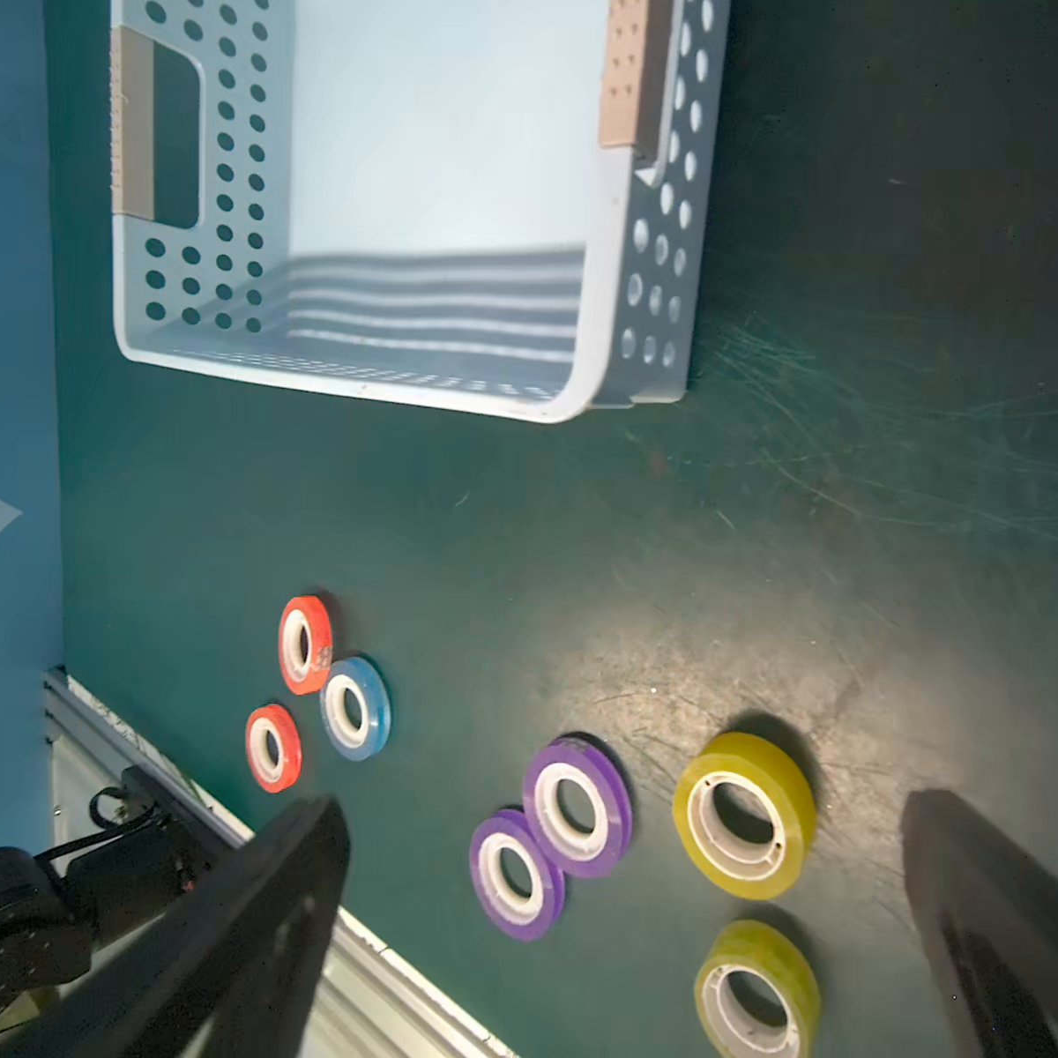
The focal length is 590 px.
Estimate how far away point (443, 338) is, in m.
0.290
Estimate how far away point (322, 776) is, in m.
0.373
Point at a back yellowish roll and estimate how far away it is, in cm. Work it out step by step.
Pixel: (748, 868)
Opposite edges: (699, 868), (796, 766)
Size in the image = sqrt((796 - 699)**2 + (868 - 766)**2) = 141 px
Physical size ~ 5.3 cm
Depth = focal length * physical size / size in the image = 590 * 5.3 / 141 = 22.2 cm
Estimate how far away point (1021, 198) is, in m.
0.170
